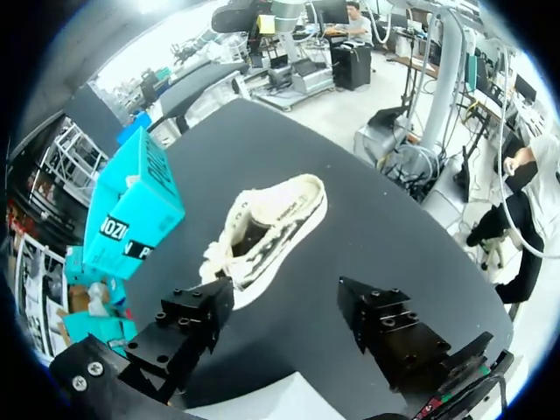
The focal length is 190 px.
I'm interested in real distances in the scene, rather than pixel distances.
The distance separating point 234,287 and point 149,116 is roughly five feet.
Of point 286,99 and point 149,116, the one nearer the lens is point 149,116.
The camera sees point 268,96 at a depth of six feet.
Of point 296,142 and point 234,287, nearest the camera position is point 234,287.
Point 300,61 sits five feet from the camera.
